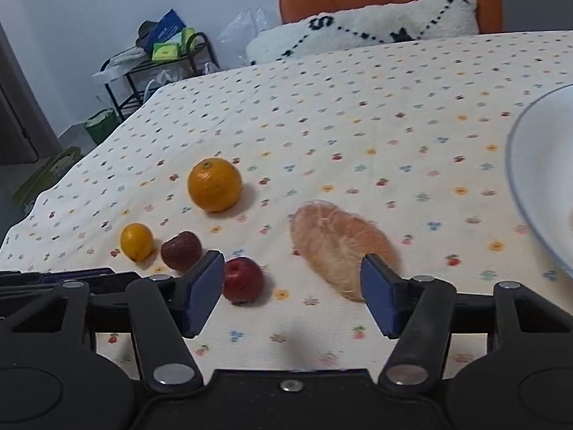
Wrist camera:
If the round fruit at pixel column 213, row 179 and the peeled segment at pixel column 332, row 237 were both pushed rightward across the camera's view, which of the round fruit at pixel column 213, row 179 or the peeled segment would be in the lead? the peeled segment
If a visual-servo error is the round fruit at pixel column 213, row 179's pixel position minus the peeled segment's, does the x part of that error point right or left? left
If the white plate at pixel column 562, row 162 were pushed a little toward the left edge of the frame, would it get farther from the centre? no
Between the white plate at pixel column 562, row 162 and the image centre, which has the smaller pixel x-coordinate, the centre or the object? the centre
